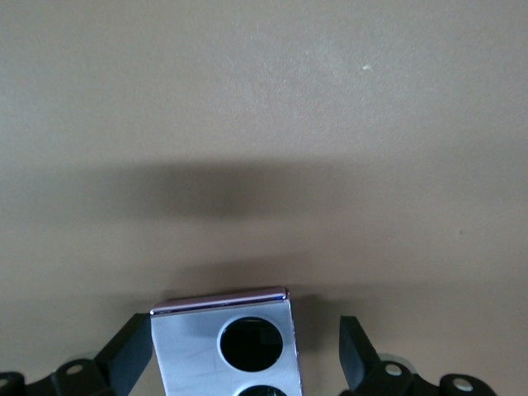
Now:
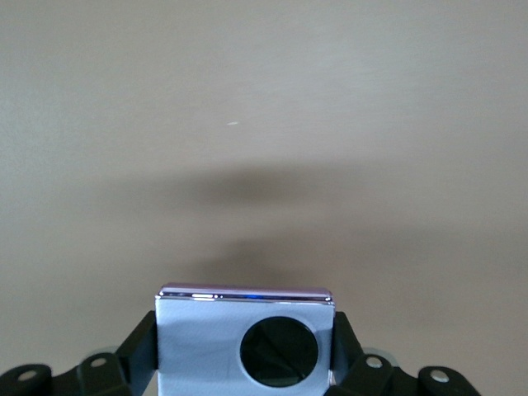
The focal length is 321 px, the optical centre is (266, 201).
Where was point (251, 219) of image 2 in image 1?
[376, 221]
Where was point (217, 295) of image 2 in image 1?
moved
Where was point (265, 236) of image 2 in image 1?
[394, 247]
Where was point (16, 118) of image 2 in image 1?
[12, 34]
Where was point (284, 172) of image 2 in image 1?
[437, 149]
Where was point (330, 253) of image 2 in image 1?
[487, 277]
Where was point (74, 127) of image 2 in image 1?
[109, 56]
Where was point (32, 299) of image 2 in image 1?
[19, 326]
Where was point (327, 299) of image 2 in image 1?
moved
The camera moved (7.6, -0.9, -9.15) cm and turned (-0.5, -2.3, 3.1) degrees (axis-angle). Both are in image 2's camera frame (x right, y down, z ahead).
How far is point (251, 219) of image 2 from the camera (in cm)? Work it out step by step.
Same point in image 1: (376, 221)
Lens distortion: small
Corrected for the turn = (376, 221) rotated by (0.5, 2.3, -3.1) degrees = (391, 212)
Parallax in x = 391 - 251 = 140 px
Pixels from centre = 391 - 266 = 125 px
Depth = (focal length * move right - pixels from centre * move ahead) / parallax = (321 * 7.6 - 125 * (-9.15)) / 140 = (2439.6 - (-1143.75)) / 140 = 3583.35 / 140 = 25.6 cm
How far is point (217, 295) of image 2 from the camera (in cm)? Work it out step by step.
Same point in image 1: it moved, so can't triangulate
Estimated depth ≈ 12.6 cm
